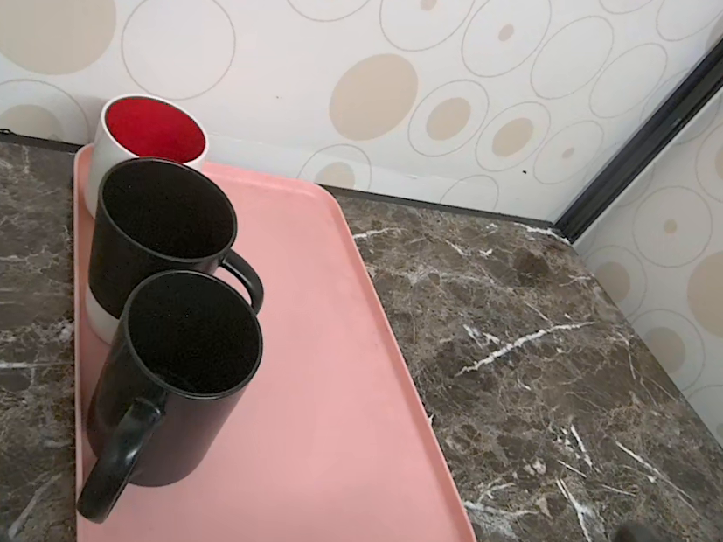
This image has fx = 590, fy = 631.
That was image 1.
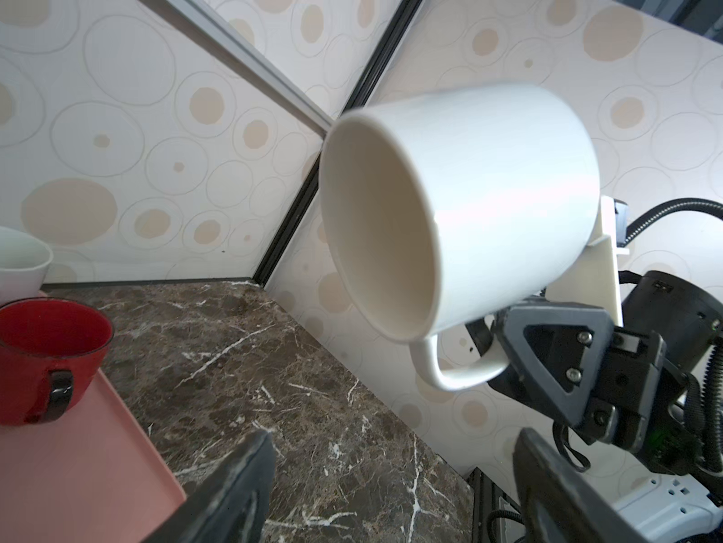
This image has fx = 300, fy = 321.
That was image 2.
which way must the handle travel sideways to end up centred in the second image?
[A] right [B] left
A
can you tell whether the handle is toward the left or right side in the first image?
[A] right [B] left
B
